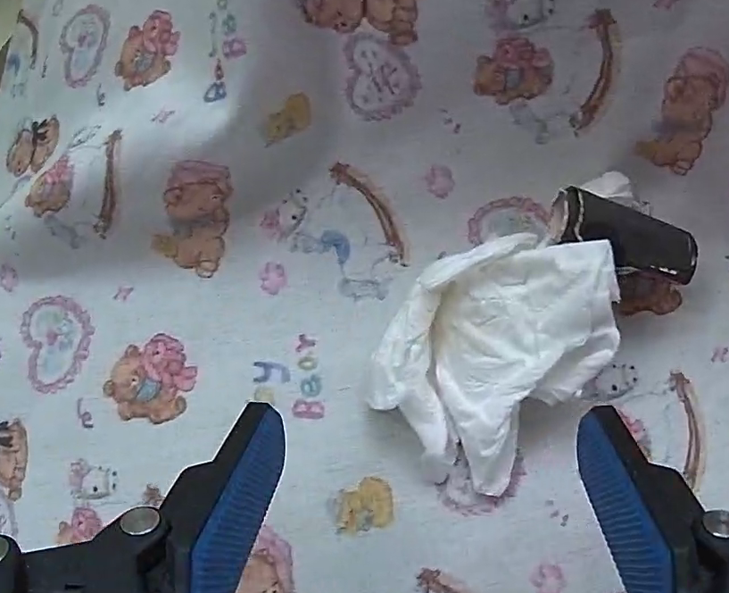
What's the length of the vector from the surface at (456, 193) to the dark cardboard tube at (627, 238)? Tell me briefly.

About 60 mm apart.

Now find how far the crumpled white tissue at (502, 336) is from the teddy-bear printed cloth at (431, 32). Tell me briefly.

Roughly 87 mm in a straight line.

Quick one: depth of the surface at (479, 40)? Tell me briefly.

Maybe 140 mm.

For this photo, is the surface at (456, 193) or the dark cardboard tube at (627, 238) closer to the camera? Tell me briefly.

The nearer one is the dark cardboard tube at (627, 238).

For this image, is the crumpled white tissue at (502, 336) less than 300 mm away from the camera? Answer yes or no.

yes

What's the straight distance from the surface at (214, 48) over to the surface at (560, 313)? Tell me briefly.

129 mm or so.

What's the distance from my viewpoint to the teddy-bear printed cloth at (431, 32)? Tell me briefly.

About 142 mm from the camera.

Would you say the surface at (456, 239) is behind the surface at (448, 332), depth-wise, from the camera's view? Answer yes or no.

yes

